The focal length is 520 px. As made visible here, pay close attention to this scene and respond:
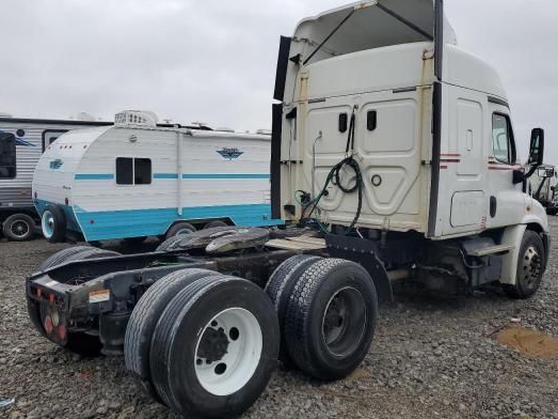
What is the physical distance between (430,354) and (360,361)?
38.4 inches

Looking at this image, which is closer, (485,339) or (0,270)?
(485,339)

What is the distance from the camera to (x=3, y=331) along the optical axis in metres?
5.78

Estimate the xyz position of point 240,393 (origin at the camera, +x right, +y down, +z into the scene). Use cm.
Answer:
(-28, 134, 378)

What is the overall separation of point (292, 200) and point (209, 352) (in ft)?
12.1

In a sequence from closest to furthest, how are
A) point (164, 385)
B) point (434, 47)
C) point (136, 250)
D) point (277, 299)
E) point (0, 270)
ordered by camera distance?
point (164, 385) < point (277, 299) < point (434, 47) < point (0, 270) < point (136, 250)

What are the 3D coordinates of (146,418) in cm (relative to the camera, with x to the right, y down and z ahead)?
(-98, 154, 384)

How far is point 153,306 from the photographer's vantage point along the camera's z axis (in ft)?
12.0

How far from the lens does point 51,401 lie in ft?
13.6

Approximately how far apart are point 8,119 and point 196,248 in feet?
34.1

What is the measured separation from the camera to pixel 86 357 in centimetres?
495

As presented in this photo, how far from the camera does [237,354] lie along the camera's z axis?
156 inches

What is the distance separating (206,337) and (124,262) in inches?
62.6

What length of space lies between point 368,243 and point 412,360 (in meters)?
1.50

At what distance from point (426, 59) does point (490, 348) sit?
3.20 m

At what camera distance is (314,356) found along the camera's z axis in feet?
14.1

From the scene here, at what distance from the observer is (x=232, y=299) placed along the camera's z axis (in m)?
3.78

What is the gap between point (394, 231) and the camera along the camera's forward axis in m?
6.17

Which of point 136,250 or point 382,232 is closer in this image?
point 382,232

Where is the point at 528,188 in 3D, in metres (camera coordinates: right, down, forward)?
(3.72, -0.31, 7.65)

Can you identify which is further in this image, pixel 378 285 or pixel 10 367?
pixel 378 285

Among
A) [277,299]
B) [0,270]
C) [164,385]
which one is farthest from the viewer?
[0,270]

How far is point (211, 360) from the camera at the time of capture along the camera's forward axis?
3827 mm
